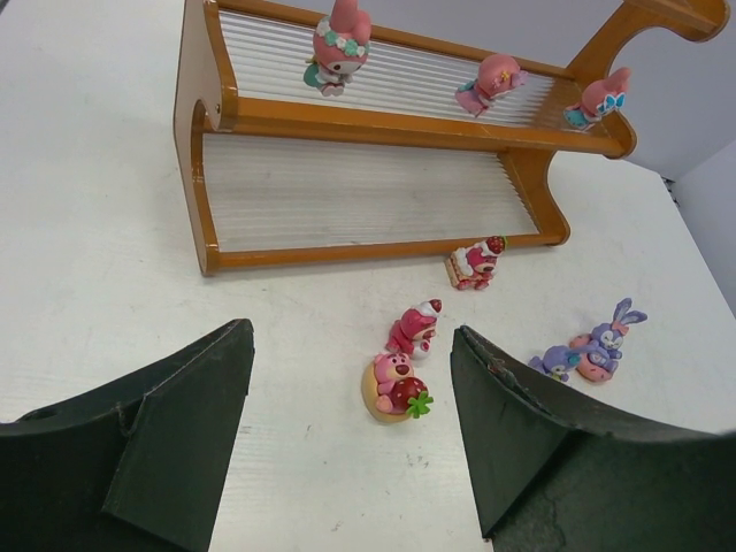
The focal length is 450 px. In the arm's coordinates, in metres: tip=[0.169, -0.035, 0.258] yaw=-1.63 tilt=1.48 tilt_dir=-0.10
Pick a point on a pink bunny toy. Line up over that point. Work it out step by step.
Pink bunny toy: at (340, 40)
Where the gripper would land: (228, 467)
Offset right in the picture ~ -0.001 m
Offset up in the picture ~ 0.251 m
Picture right, in the arm's axes = (cos(yaw), sin(yaw)) = (cos(-1.63), sin(-1.63)) = (-0.059, -0.998)
Picture up, in the arm's axes = (-sin(yaw), cos(yaw)) = (0.998, -0.059)
Move = offset right * picture right + offset up * picture up = -0.001 * (-0.059, -0.998) + 0.251 * (0.998, -0.059) = (0.251, -0.014) m
Target = tip + move = (0.169, -0.035) + (0.251, -0.014) = (0.420, -0.049) m
Distance to move = sqrt(0.251**2 + (-0.014)**2) = 0.251 m
Already lined up (within 0.02 m)? 0.251 >= 0.02, so no
